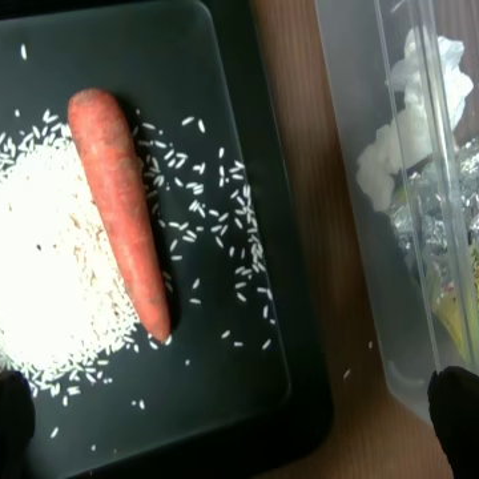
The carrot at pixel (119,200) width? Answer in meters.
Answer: My estimate is 0.024 meters.
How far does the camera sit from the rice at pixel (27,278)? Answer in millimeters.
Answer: Roughly 232 millimeters.
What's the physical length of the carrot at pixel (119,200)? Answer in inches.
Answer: I'd say 5.4 inches.
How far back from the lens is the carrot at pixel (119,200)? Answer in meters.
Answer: That's 0.218 meters.
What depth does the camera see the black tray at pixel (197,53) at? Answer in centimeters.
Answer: Roughly 24.5 centimeters from the viewpoint.
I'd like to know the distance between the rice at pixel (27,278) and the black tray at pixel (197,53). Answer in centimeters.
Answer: They're about 15.6 centimeters apart.
